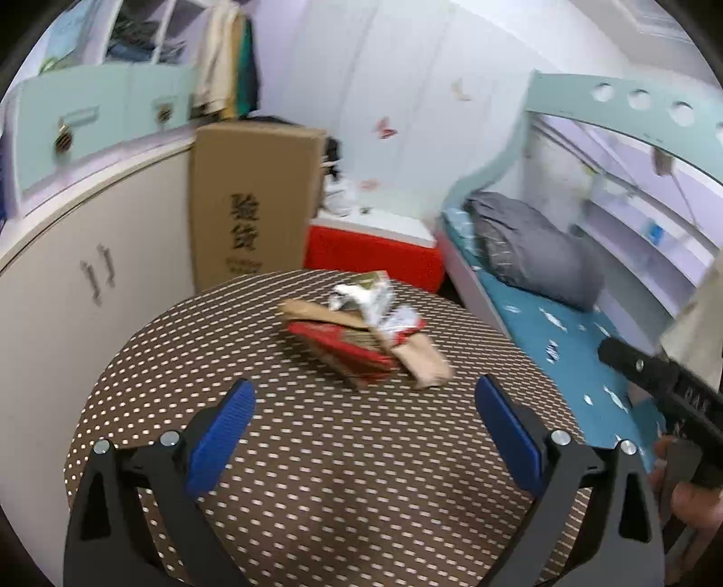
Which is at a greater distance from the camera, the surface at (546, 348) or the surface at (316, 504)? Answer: The surface at (546, 348) is further away.
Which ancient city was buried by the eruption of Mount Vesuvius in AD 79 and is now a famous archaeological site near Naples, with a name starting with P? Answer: Pompeii
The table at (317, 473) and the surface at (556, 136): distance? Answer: Close to 210.1 cm.
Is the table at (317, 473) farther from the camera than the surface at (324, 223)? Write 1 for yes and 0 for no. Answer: 0
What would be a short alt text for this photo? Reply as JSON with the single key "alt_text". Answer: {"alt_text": "An open gripper facing a dotted tablecloth with a small pile of items on it, in a room with cabinets and a bed"}
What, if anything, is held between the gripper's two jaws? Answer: Nothing is held between the jaws, which are open.
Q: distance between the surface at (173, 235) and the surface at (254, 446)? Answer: That's roughly 88.6 cm.
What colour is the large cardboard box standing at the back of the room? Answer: The large cardboard box is brown.
